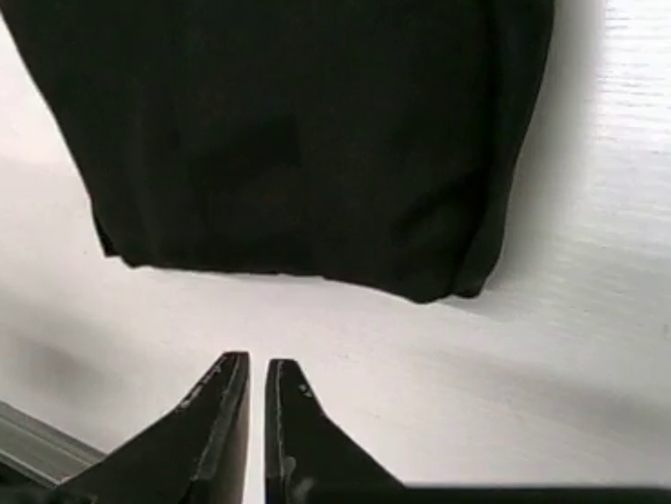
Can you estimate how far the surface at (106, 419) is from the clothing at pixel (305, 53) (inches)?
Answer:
10.5 in
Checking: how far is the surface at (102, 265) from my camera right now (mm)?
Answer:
408 mm
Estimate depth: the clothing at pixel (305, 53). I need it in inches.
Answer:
11.5 in
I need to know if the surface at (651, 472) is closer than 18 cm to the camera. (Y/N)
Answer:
N
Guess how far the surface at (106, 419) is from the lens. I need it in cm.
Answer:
43.3 cm
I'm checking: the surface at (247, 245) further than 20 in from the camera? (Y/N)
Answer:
N
